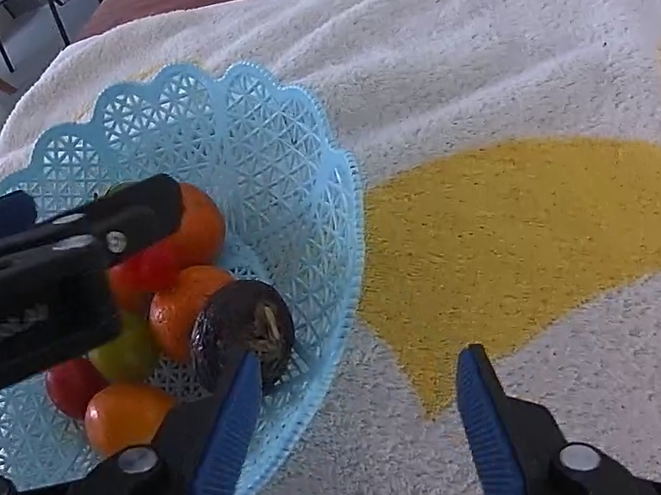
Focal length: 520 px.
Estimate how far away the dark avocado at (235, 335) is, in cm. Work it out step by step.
Actual size ≈ 3.4 cm
Opposite edges: (192, 336), (294, 335)
Size in the image = √((294 − 192)² + (336 − 335)²) = 102 px
Distance from the camera = focal length × actual size ÷ size in the image = 520 × 3.4 ÷ 102 = 17.3 cm
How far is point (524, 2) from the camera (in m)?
0.263
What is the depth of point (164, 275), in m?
0.197
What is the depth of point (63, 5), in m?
2.347
